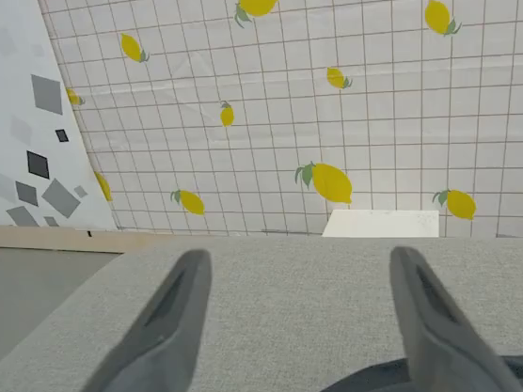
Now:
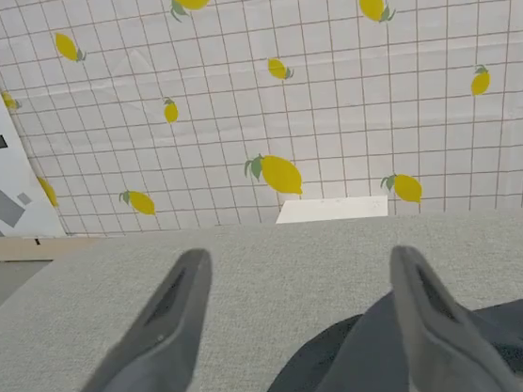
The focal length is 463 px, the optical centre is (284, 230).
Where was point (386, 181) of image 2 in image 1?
[438, 196]
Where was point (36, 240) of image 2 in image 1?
[88, 232]
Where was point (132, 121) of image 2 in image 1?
[188, 123]
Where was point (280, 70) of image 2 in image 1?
[339, 79]
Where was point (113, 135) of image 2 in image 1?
[169, 135]
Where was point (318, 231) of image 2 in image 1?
[380, 250]
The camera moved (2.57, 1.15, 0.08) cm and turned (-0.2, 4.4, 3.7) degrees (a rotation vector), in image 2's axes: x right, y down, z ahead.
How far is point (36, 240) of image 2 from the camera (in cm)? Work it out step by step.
In image 1: (88, 232)
Lens distortion: small
With the camera's turn undone = (88, 232) rotated by (0.2, -4.4, -3.7) degrees = (45, 245)
Shift in x = 45 - 36 = 9 px, too small to triangulate
Depth by eye ≈ 124.4 cm
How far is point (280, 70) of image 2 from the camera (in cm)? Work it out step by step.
In image 1: (339, 79)
Lens distortion: small
With the camera's turn undone = (339, 79) rotated by (0.2, -4.4, -3.7) degrees = (293, 76)
Shift in x = 293 - 280 = 13 px
Pixels from centre = 293 - 284 = 9 px
Depth = (focal length × move right - pixels from centre × move ahead) / shift = (463 × 2.57 - 9 × 0.08) / 13 = (1189.91 - 0.72) / 13 = 1189.19 / 13 = 91.5 cm
